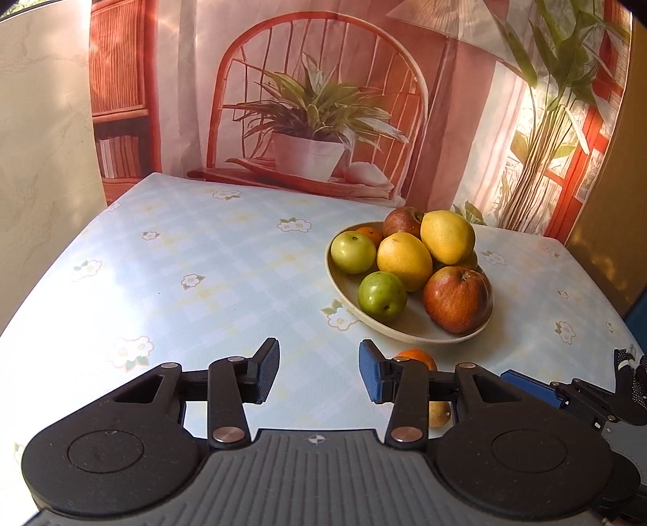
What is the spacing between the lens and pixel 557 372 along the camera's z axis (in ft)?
0.825

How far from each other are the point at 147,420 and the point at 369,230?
322 millimetres

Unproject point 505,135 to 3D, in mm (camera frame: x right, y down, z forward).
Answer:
(390, -285, 491)

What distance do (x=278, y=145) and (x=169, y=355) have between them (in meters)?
0.453

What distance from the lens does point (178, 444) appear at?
53mm

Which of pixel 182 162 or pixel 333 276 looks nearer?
pixel 333 276

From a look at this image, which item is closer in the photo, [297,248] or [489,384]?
[489,384]

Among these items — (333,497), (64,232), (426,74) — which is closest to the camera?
(333,497)

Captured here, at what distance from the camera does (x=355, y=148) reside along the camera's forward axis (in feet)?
1.772

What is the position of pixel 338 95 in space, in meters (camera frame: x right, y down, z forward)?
(0.038, -0.317, 0.475)

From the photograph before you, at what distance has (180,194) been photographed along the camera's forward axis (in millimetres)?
446

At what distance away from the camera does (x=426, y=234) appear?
0.989 ft

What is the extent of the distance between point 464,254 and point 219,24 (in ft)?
1.791

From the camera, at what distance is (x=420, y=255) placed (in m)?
0.290

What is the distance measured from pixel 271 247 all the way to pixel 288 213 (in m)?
0.089

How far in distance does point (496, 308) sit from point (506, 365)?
89mm

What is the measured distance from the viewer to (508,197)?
57.9 centimetres

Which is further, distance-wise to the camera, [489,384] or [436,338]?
[436,338]

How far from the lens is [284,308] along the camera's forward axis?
11.43 inches

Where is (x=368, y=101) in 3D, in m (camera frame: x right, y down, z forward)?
(0.093, -0.308, 0.478)

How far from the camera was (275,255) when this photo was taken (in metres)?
0.351

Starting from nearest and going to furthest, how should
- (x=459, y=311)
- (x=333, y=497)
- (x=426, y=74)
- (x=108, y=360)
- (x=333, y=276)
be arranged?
(x=333, y=497), (x=108, y=360), (x=459, y=311), (x=333, y=276), (x=426, y=74)

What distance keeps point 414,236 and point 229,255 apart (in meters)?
0.212
